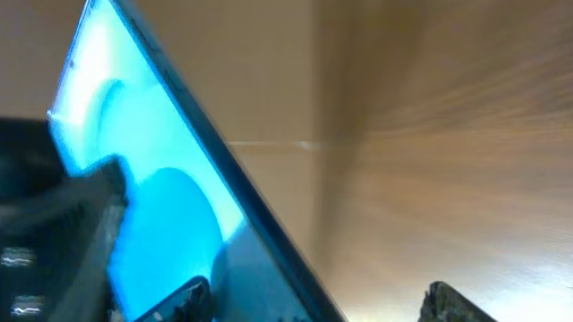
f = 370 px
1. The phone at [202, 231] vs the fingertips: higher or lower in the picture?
Higher
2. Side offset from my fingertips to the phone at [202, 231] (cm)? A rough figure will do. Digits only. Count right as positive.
-3
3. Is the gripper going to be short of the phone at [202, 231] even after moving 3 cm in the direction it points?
No
